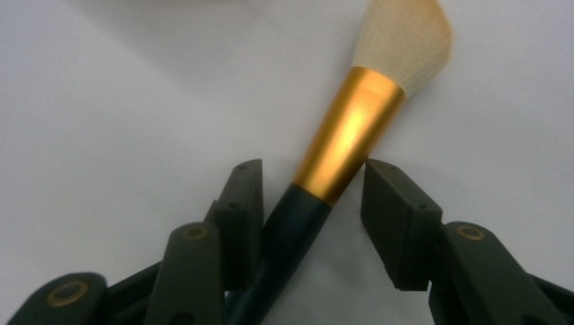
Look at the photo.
What's the distance from my viewpoint to point (569,213)?

112 mm

What depth would a depth sensor at the camera report for the brush at pixel (352,136)?

88 mm

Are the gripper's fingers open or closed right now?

Partly open

is point (283,237) more distant from the lens than point (530,241)
Reply YES or NO.

NO

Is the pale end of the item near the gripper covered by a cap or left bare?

It is left bare, with no cap over it.

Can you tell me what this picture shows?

A brush with pale bristles, a gold-coloured collar and a dark handle is seen between two black gripper fingers, against a plain whitish surface.

Could you work out the distance between the brush at pixel (352,136) and point (530,241)?

85 mm

